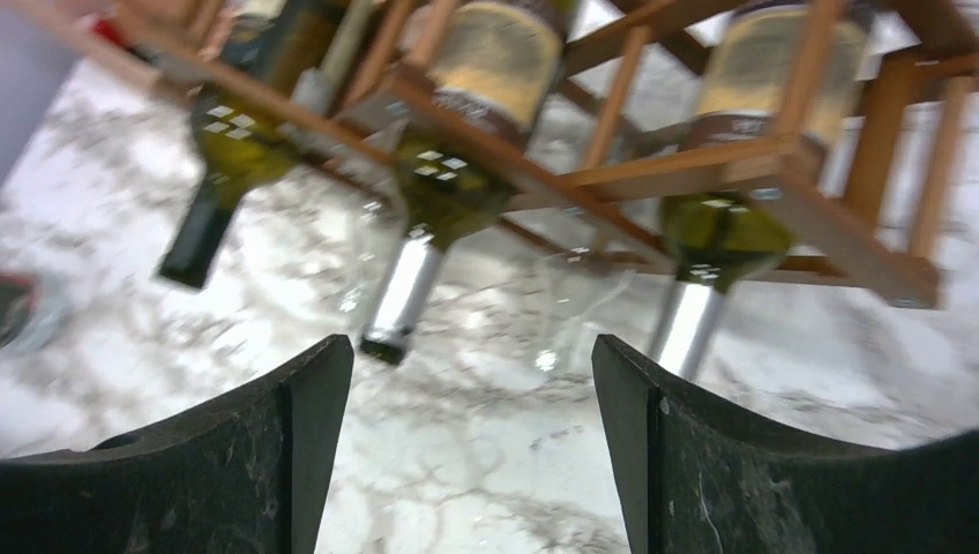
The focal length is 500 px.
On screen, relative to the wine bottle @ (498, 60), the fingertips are lower.
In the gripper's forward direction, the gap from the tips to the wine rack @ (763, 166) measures 60 mm.
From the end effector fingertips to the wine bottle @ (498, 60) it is 180 mm.
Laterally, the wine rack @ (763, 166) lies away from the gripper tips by 100 mm right.
